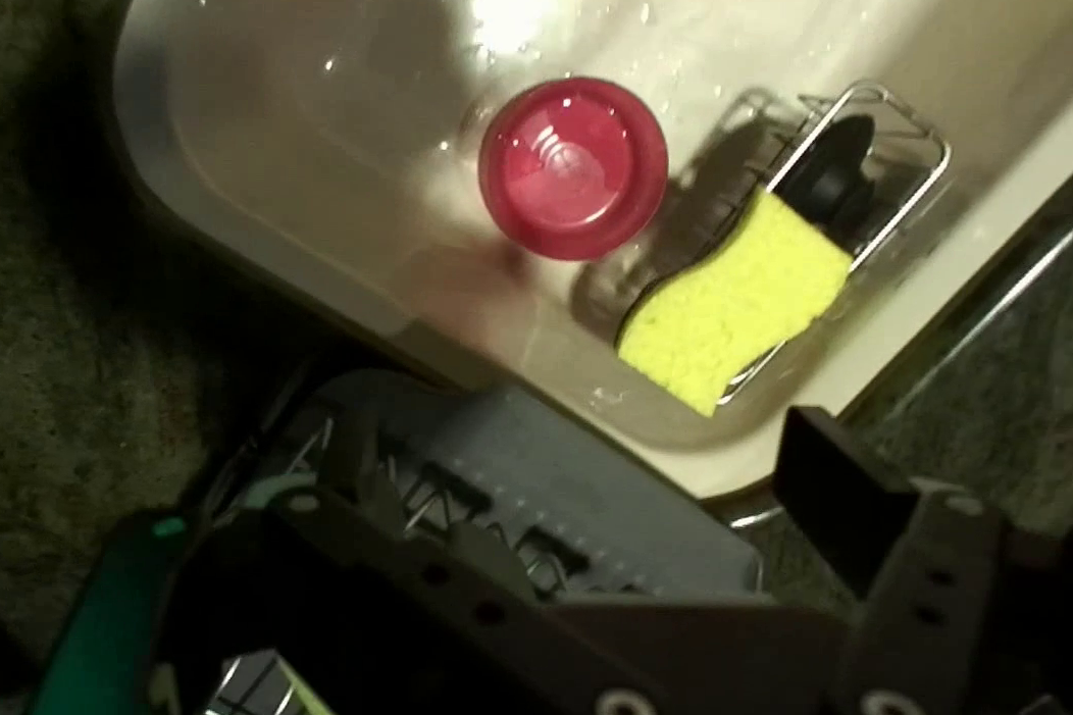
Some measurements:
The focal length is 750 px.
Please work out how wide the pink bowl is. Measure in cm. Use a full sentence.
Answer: To fit around the pink bowl, the fingers should spread 13.0 cm.
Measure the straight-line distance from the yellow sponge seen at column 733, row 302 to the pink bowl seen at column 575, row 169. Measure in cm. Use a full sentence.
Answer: From the yellow sponge to the pink bowl it is 17.8 cm.
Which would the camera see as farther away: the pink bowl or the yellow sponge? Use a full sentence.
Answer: Between the yellow sponge and the pink bowl, the one that lies farther from the camera is the pink bowl.
